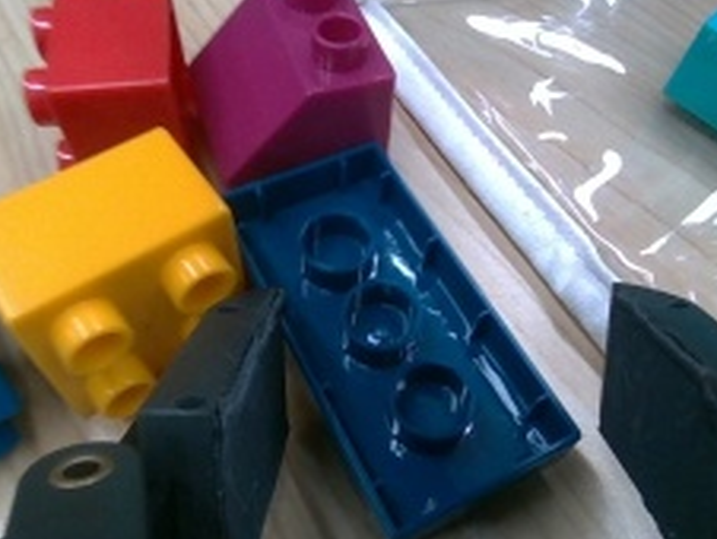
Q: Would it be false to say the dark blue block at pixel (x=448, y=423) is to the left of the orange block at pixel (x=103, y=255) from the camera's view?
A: yes
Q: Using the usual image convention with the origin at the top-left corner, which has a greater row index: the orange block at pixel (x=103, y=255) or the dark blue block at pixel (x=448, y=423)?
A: the dark blue block
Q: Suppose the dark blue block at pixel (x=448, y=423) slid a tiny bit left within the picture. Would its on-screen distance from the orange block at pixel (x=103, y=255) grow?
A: no
